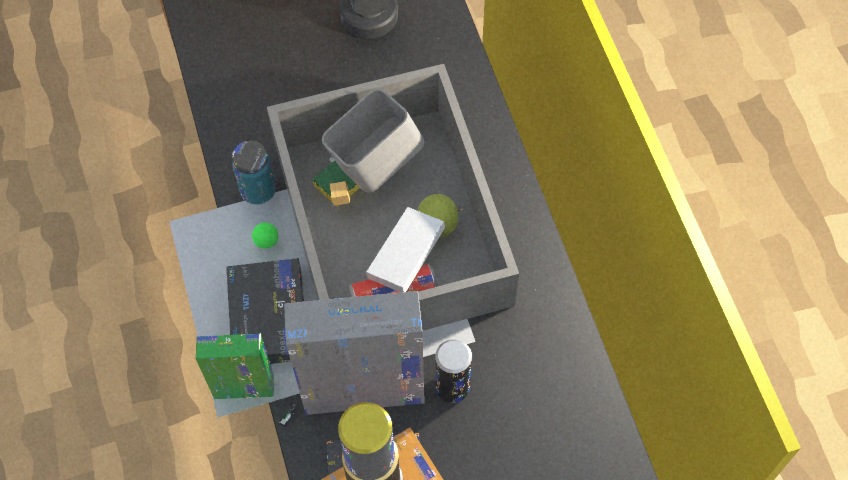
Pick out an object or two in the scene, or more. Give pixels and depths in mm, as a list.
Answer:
- jar (253,172): 1994 mm

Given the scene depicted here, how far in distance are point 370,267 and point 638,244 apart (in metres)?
0.535

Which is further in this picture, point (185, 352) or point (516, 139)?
point (185, 352)

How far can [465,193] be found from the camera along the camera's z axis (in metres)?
2.090

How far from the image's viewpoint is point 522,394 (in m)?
1.932

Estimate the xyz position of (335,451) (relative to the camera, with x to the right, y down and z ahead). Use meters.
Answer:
(-0.133, 0.318, 1.883)

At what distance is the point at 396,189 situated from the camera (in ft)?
6.872

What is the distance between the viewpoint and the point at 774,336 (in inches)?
108.01

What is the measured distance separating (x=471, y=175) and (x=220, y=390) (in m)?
0.518

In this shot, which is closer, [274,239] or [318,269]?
[318,269]

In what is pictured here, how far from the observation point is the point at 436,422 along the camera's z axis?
1913mm

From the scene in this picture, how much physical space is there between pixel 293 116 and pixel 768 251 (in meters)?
1.287

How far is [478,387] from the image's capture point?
193.8 cm

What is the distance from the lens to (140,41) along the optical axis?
3.121m

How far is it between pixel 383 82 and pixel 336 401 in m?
0.533

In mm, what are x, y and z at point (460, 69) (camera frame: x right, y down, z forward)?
(64, -301, 2209)

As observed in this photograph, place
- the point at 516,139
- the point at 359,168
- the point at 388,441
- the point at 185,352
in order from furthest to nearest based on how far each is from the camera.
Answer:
the point at 185,352
the point at 516,139
the point at 359,168
the point at 388,441

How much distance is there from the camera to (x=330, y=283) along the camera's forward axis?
2017 mm
